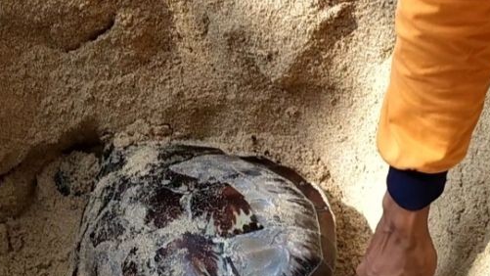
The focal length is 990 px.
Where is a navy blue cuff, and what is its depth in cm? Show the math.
Location: (415, 188)
Edge pixels: (387, 187), (444, 188)
Span in the image = √((444 - 387)² + (188 - 187)²) = 57 px
Real span ≈ 8.0 cm
Distance from the camera = focal length × real span / span in the image = 990 × 8.0 / 57 = 138.9 cm
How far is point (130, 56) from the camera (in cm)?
189.7
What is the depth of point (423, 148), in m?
1.298
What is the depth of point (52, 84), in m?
1.908
